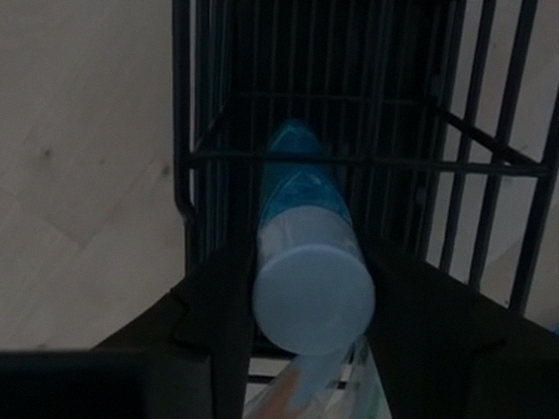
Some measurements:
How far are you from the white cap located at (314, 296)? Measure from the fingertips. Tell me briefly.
3 cm from the fingertips.

